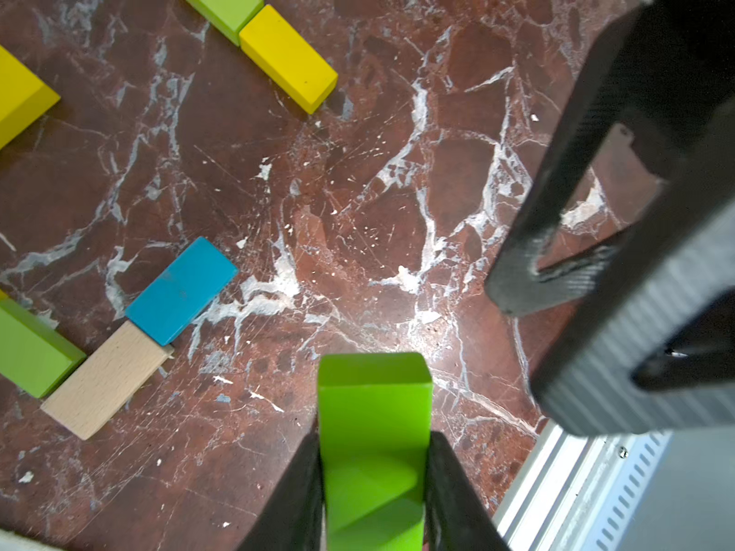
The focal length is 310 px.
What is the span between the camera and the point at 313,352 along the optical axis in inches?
8.83

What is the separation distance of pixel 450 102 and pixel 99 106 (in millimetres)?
247

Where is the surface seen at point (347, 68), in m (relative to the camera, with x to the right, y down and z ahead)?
(-0.015, -0.148, 0.235)

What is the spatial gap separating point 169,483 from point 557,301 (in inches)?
9.54

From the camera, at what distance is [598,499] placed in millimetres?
285

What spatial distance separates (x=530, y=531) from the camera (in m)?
0.268

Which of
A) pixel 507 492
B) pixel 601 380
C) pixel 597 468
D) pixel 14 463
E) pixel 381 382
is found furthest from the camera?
pixel 597 468

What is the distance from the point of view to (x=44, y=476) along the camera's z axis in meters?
0.184

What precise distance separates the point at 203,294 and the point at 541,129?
310 millimetres

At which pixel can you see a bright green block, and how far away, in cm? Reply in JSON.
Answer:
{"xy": [372, 420], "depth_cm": 7.9}

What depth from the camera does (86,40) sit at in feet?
0.632

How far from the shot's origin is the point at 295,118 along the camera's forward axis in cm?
22.4

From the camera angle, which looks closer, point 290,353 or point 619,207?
point 290,353

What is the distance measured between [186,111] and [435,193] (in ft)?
0.608

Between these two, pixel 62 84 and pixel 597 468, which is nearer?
pixel 62 84

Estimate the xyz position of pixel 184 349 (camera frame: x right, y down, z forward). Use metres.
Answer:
(-0.118, 0.045, 0.203)

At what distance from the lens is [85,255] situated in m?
0.191

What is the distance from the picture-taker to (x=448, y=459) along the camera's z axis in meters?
0.080
